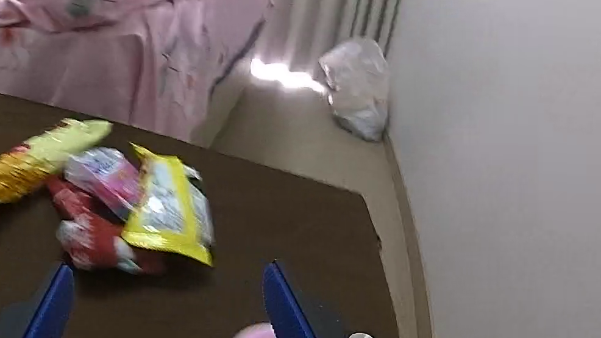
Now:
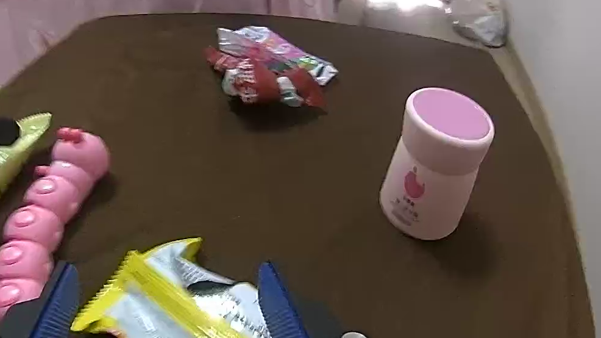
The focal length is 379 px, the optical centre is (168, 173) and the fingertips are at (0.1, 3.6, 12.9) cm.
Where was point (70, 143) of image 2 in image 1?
out of view
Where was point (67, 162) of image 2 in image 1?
out of view
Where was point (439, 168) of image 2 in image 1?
out of view
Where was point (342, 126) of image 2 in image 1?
[174, 305]
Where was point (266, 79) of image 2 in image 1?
[103, 241]
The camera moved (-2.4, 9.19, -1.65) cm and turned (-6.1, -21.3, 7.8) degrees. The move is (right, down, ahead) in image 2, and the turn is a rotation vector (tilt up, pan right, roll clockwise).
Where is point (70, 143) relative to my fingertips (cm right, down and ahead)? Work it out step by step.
Same point in image 1: out of view, so can't triangulate
Depth by eye ≈ 22.9 cm
Right of the camera ≈ -6.1 cm
Down from the camera ≈ -1.9 cm
Offset = (right, down, depth) − fingertips = (-6.1, -1.9, 22.9) − (0.1, 3.6, 12.9) = (-6.2, -5.5, 10.0) cm
Would the fingertips close on that exact spot? no
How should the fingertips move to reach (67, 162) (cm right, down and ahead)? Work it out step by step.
Same point in image 1: out of view, so can't triangulate
Depth by eye ≈ 22.8 cm
Right of the camera = (x − centre x) × depth ÷ focal length = (67 − 168) × 22.8 ÷ 379 = -6.1 cm
Down from the camera = (y − centre y) × depth ÷ focal length = (162 − 173) × 22.8 ÷ 379 = -0.7 cm
Offset = (right, down, depth) − fingertips = (-6.1, -0.7, 22.8) − (0.1, 3.6, 12.9) = (-6.2, -4.3, 9.9) cm
Would the fingertips close on that exact spot? no
